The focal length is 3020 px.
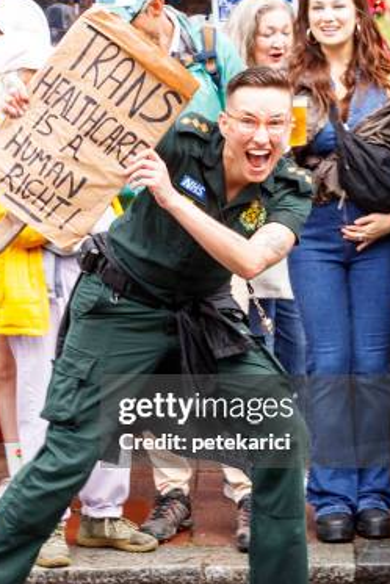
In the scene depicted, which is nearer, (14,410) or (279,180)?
(279,180)

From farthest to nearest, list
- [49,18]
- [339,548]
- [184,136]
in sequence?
[49,18], [339,548], [184,136]

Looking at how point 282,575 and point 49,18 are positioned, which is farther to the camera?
point 49,18

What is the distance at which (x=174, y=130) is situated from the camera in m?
8.87

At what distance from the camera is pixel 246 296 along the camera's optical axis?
11308 millimetres

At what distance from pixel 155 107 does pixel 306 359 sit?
3.11m

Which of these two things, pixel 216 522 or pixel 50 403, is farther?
pixel 216 522

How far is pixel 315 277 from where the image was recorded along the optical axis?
11.1 meters

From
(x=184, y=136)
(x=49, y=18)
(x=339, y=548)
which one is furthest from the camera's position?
(x=49, y=18)

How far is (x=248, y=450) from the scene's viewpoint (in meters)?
9.02

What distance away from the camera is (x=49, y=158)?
905 cm

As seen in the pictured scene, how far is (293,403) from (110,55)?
1184 millimetres

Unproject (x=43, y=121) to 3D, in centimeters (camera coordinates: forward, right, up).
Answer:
(903, -45, 51)

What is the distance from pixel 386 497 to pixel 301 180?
2425 mm

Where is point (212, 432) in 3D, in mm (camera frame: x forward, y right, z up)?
(9190, 52, -428)

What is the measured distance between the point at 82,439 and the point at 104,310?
390 millimetres

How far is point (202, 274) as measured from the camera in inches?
352

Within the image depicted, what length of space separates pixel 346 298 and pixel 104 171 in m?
2.32

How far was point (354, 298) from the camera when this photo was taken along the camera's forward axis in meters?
11.1

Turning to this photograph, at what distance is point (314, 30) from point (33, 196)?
229cm

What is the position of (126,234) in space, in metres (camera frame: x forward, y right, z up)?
(9.03, -0.21, 0.17)

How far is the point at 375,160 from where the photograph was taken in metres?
10.9

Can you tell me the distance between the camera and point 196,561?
1066cm
